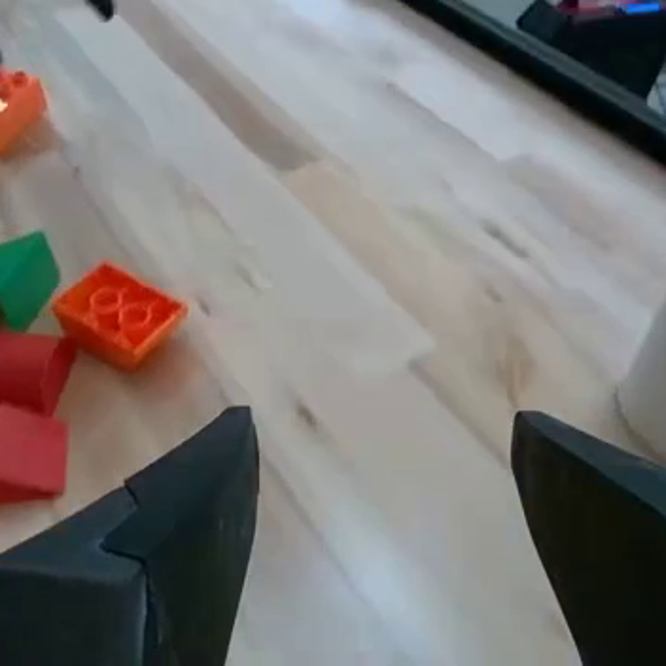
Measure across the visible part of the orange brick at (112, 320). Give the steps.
Physical size ~ 3.7 cm
Edges: (94, 354), (137, 278)
Size in the image = sqrt((137 - 94)**2 + (354 - 278)**2) = 87 px
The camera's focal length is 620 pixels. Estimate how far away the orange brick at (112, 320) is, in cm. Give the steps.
Depth = focal length * physical size / size in the image = 620 * 3.7 / 87 = 26.4 cm
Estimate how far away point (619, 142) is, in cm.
41.4
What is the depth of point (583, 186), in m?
0.378
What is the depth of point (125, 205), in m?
0.335
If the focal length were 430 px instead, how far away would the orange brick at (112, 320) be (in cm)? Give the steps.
Depth = focal length * physical size / size in the image = 430 * 3.7 / 87 = 18.3 cm
